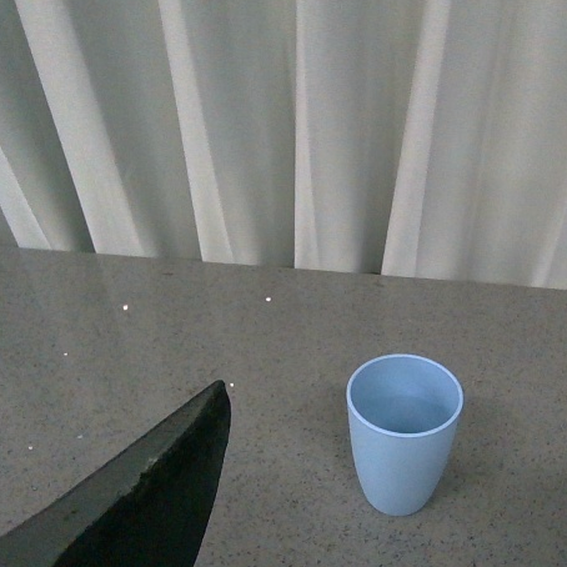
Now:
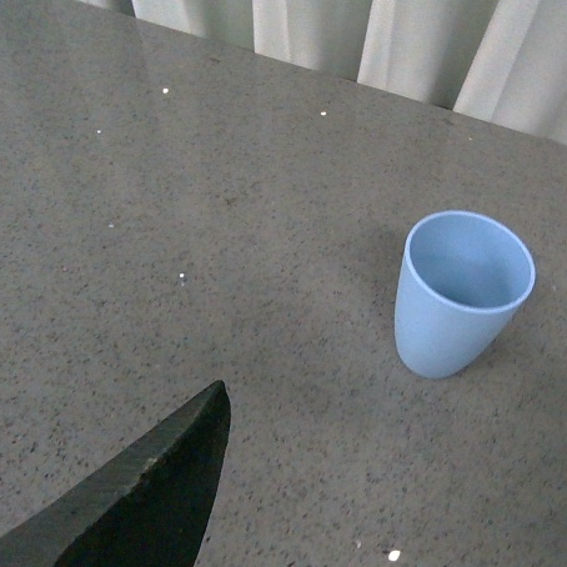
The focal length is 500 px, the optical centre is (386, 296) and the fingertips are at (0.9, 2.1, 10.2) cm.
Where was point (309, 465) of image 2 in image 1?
out of view
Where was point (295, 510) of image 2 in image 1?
out of view
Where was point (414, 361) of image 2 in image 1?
[381, 501]
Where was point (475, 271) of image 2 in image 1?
[417, 404]
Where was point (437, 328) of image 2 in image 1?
[392, 461]
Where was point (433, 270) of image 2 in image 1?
[378, 410]
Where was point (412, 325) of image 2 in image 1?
[370, 465]
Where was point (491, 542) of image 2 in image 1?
out of view
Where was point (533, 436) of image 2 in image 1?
[511, 551]
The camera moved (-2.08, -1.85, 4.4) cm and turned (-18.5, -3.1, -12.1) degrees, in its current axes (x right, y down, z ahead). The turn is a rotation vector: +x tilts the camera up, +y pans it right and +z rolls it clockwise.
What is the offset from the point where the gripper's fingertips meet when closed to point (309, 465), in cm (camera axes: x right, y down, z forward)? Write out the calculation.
In image 1: out of view, so can't triangulate
Depth by eye ≈ 30.5 cm
Right of the camera = (x − centre x) × depth / focal length = (309 − 386) × 30.5 / 500 = -4.7 cm
Down from the camera = (y − centre y) × depth / focal length = (465 − 296) × 30.5 / 500 = 10.3 cm
Offset = (right, down, depth) − fingertips = (-4.7, 10.3, 30.5) − (0.9, 2.1, 10.2) = (-5.6, 8.2, 20.3) cm
If I closed now, would that point be between the fingertips? no
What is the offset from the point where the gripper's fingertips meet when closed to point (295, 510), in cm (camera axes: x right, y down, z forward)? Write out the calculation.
In image 1: out of view, so can't triangulate
Depth by eye ≈ 28.9 cm
Right of the camera = (x − centre x) × depth / focal length = (295 − 386) × 28.9 / 500 = -5.3 cm
Down from the camera = (y − centre y) × depth / focal length = (510 − 296) × 28.9 / 500 = 12.4 cm
Offset = (right, down, depth) − fingertips = (-5.3, 12.4, 28.9) − (0.9, 2.1, 10.2) = (-6.2, 10.3, 18.7) cm
If I closed now, would that point be between the fingertips? no
